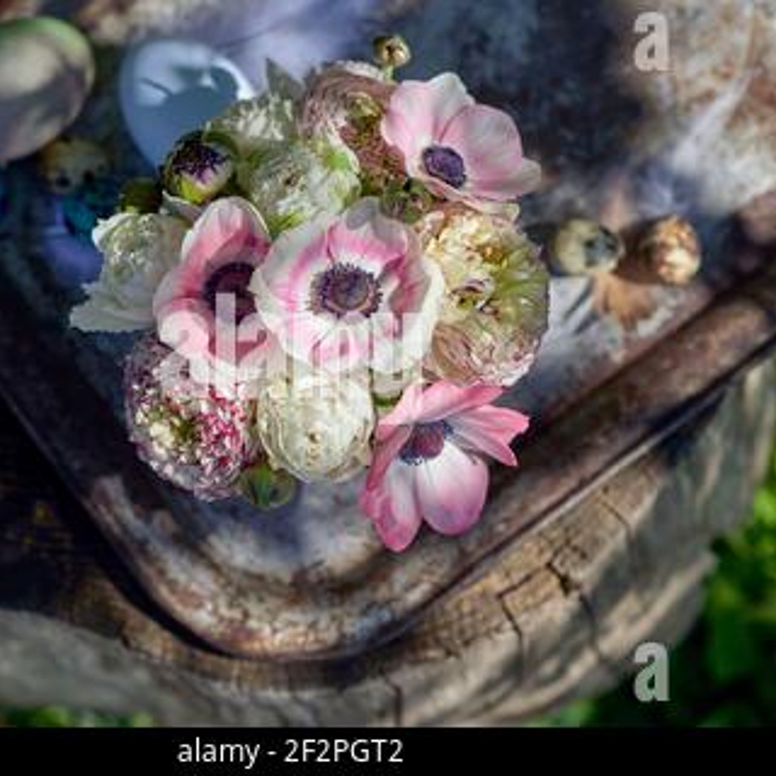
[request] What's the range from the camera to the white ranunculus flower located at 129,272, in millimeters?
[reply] Depth: 789 mm.
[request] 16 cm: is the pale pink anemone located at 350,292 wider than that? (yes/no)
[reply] No
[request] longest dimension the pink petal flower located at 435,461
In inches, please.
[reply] About 2.9 in.
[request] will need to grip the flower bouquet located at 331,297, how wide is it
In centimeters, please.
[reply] Around 17.9 cm, I'd say.
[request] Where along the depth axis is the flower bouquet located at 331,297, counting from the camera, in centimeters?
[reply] About 75.8 cm.
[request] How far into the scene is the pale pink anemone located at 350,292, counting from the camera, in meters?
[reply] Looks like 0.757 m.
